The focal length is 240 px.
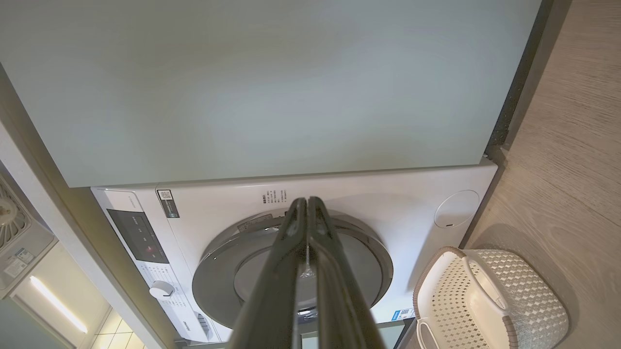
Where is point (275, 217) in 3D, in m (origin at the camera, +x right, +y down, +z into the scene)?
(-0.062, 0.086, 0.449)

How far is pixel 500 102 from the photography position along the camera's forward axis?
1.334 ft

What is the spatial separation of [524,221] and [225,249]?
59.5 cm

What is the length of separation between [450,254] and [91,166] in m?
0.692

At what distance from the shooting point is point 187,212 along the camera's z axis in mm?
444

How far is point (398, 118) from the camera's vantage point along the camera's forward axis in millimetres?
400

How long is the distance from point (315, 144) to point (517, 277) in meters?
0.434

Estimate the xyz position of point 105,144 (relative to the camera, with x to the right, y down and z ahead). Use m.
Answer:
(-0.314, -0.043, 0.358)

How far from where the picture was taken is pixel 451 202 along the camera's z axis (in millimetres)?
515

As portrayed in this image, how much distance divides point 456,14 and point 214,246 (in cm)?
57.3

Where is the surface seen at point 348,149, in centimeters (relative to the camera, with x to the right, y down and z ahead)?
(6.9, -4.0, 41.9)

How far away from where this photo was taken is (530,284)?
15.65 inches

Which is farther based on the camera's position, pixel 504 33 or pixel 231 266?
pixel 231 266

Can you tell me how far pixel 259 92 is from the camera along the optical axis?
0.354 meters

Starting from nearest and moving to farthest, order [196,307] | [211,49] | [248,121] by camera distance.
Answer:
[211,49], [248,121], [196,307]

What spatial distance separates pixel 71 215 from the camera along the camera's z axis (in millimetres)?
411

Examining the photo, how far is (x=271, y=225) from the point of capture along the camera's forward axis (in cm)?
43.4

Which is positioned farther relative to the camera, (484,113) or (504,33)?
(484,113)

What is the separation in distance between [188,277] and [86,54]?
0.475m

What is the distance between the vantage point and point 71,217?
411mm

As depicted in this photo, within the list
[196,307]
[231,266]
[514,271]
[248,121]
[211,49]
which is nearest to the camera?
[211,49]

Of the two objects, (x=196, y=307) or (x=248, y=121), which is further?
(x=196, y=307)

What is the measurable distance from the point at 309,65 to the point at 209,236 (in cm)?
37.9
